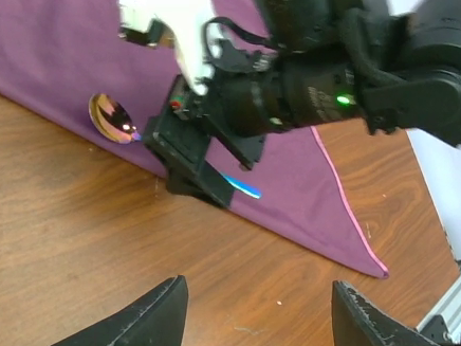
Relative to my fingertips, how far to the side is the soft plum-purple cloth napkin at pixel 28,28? Left 21.1 centimetres
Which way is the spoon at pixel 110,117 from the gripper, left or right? Left
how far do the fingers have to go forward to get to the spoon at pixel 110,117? 23.9 centimetres
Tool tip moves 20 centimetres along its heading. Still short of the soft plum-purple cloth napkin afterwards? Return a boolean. True
